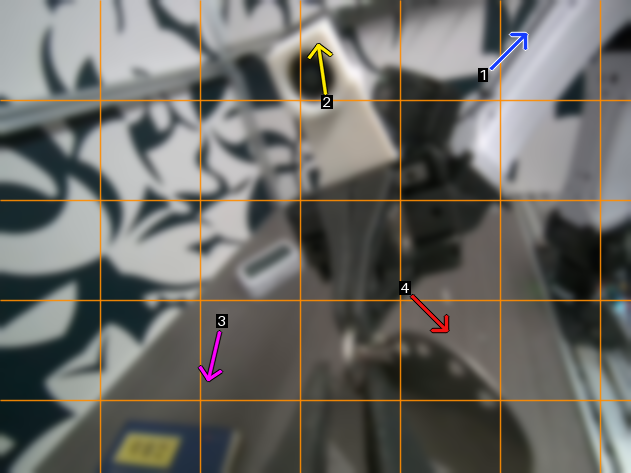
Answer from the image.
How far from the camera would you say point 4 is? It's roughly 42.0 cm from the lens.
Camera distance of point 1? About 20.8 cm.
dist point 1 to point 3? About 59.8 cm, straight-line.
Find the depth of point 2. Looks like 11.9 cm.
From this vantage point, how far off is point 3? Maybe 47.8 cm.
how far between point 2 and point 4 Approximately 43.4 cm.
